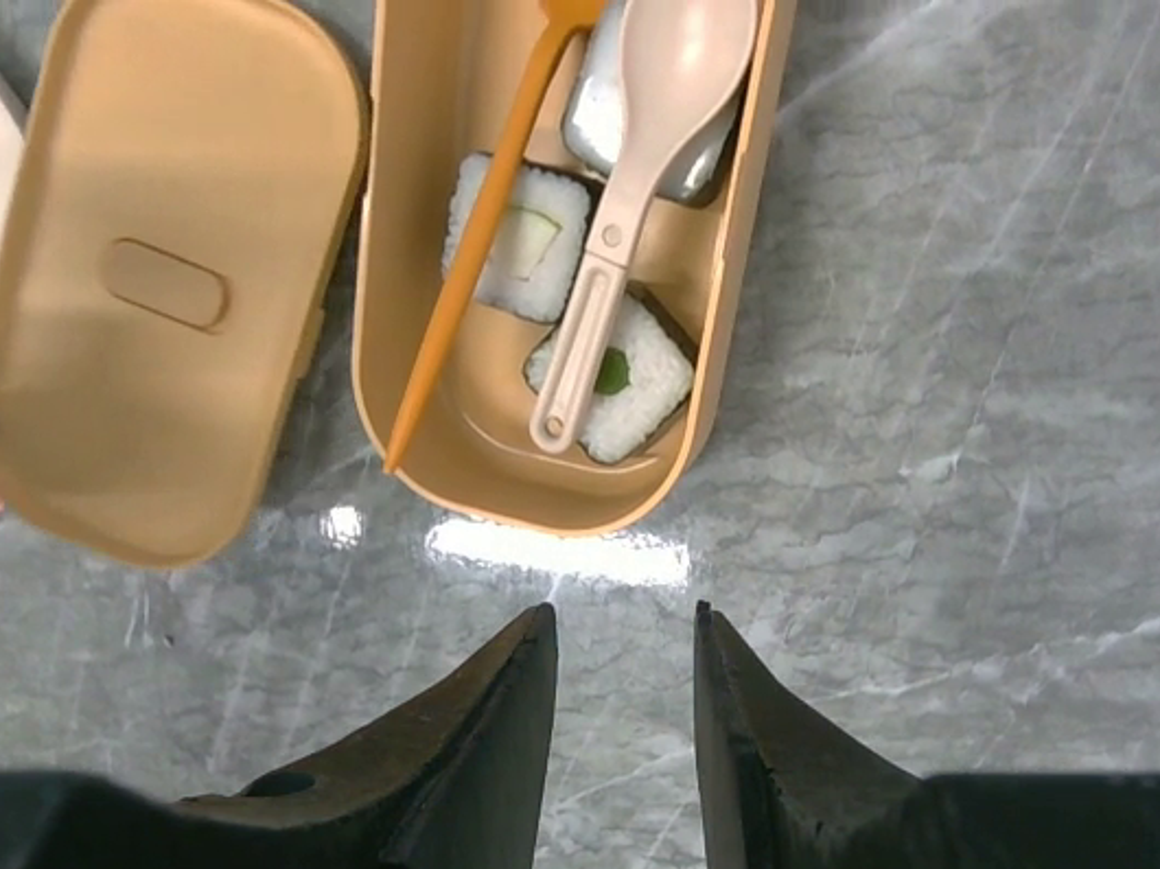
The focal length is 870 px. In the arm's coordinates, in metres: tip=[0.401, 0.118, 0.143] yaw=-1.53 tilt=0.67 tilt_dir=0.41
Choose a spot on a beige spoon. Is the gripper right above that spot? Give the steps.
Beige spoon: pixel (686, 49)
Spot straight below the gripper: (754, 478)
Offset right in the image ~ -0.011 m
Offset up in the image ~ 0.113 m
Image right, in the arm's axes = (cos(yaw), sin(yaw)) = (cos(-1.53), sin(-1.53)) = (0.041, -0.999)
Image up, in the arm's axes = (-sin(yaw), cos(yaw)) = (0.999, 0.041)
Move = offset right * image right + offset up * image up = -0.011 * (0.041, -0.999) + 0.113 * (0.999, 0.041) = (0.112, 0.016) m
New position = tip + move = (0.401, 0.118) + (0.112, 0.016) = (0.513, 0.134) m
Length of the move = sqrt(0.112**2 + 0.016**2) = 0.113 m
Lined up (within 0.02 m)? 0.113 >= 0.02, so no
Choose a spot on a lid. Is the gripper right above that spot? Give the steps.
Lid: pixel (189, 176)
Spot straight below the gripper: (754, 478)
Offset right in the image ~ -0.190 m
Offset up in the image ~ 0.095 m
Image right, in the arm's axes = (cos(yaw), sin(yaw)) = (cos(-1.53), sin(-1.53)) = (0.041, -0.999)
Image up, in the arm's axes = (-sin(yaw), cos(yaw)) = (0.999, 0.041)
Move = offset right * image right + offset up * image up = -0.190 * (0.041, -0.999) + 0.095 * (0.999, 0.041) = (0.087, 0.194) m
New position = tip + move = (0.401, 0.118) + (0.087, 0.194) = (0.488, 0.312) m
Length of the move = sqrt(0.087**2 + 0.194**2) = 0.213 m
Lined up (within 0.02 m)? 0.213 >= 0.02, so no
